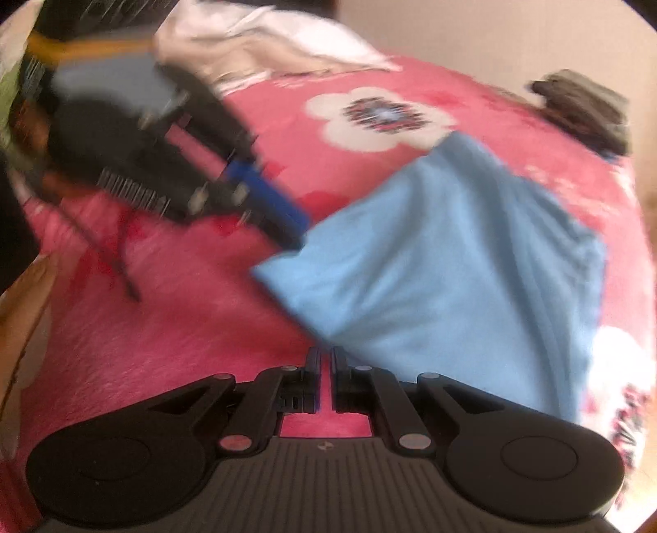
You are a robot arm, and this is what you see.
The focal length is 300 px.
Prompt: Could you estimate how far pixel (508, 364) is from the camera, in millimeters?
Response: 163 millimeters

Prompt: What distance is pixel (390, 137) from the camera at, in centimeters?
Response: 36.8 centimeters

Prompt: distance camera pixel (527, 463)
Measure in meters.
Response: 0.041 meters

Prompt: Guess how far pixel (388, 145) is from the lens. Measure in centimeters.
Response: 35.3 centimeters

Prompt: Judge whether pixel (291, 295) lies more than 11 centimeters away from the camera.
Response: yes

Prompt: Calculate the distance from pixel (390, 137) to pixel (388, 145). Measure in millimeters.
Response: 25 millimeters

